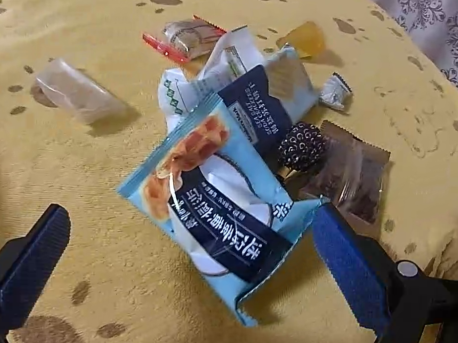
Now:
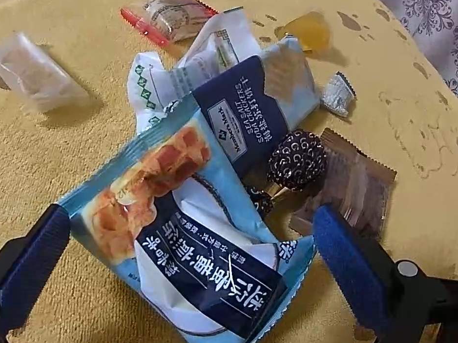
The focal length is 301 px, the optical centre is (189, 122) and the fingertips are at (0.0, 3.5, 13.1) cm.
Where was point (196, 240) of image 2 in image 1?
[214, 202]
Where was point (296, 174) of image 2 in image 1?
[302, 159]
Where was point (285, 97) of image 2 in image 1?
[287, 97]
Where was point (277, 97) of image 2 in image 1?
[280, 97]
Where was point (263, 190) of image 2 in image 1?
[276, 172]
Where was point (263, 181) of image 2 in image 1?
[275, 165]
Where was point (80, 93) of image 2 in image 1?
[119, 106]
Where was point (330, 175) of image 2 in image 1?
[329, 158]
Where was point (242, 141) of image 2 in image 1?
[254, 133]
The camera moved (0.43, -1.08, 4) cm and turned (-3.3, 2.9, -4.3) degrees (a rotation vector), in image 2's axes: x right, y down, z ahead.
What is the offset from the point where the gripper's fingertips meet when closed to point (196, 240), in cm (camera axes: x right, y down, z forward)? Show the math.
Same point in image 1: (214, 202)
Lens distortion: small
With the camera's turn undone = (214, 202) rotated by (3.3, -2.9, 4.3) degrees = (193, 185)
Shift in y = 185 - 240 = -55 px
Pixels from centre = 185 - 122 = 63 px
Depth = (focal length · move down - pixels from centre · move ahead) / shift = (301 · (-1.08) - 63 · 4) / (-55) = (-325.08 - 252) / (-55) = -577.08 / (-55) = 10.5 cm
Right of the camera ≈ 0.3 cm
Down from the camera ≈ 4.4 cm
Offset = (right, down, depth) - fingertips = (0.3, 4.4, 10.5) - (0.0, 3.5, 13.1) = (0.3, 0.9, -2.6) cm
If I closed now, would that point be between the fingertips? maybe
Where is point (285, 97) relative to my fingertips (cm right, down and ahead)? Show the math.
Same point in image 1: (287, 97)
Lens distortion: small
With the camera's turn undone = (287, 97) rotated by (3.3, -2.9, 4.3) degrees = (273, 87)
Shift in x = 273 - 285 = -12 px
Pixels from centre = 273 - 189 = 84 px
Depth = (focal length · move right - pixels from centre · move ahead) / shift = (301 · 0.43 - 84 · 4) / (-12) = (129.43 - 336) / (-12) = -206.57 / (-12) = 17.2 cm
Right of the camera ≈ 5.7 cm
Down from the camera ≈ -1.4 cm
Offset = (right, down, depth) - fingertips = (5.7, -1.4, 17.2) - (0.0, 3.5, 13.1) = (5.7, -4.9, 4.1) cm
If I closed now, would that point be between the fingertips? no
